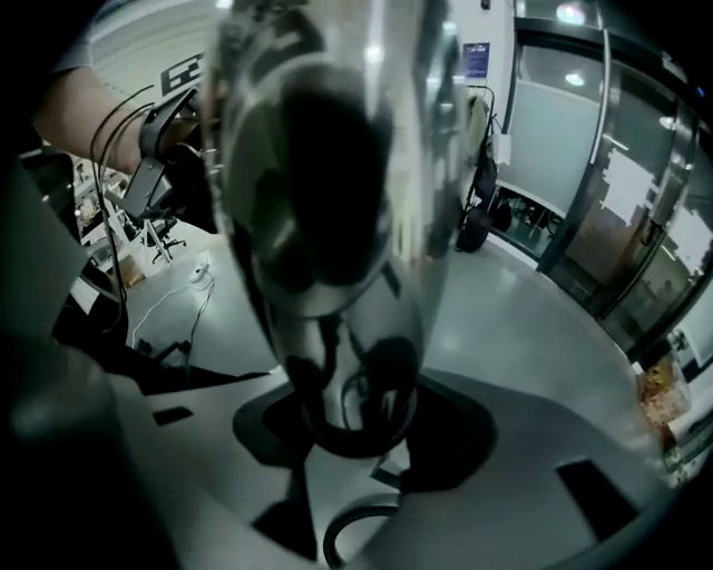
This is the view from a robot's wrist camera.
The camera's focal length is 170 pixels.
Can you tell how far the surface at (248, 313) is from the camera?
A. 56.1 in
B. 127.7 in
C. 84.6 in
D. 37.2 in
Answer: D
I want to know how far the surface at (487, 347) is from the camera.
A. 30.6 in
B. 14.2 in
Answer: A
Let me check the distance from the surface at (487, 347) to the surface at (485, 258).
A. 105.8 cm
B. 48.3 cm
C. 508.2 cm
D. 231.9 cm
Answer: A
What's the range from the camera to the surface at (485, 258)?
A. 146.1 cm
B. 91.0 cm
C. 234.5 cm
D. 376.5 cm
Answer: A
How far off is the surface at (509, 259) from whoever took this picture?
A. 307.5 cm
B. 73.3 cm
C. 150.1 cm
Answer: C
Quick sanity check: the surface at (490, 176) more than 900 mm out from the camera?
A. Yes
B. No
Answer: A
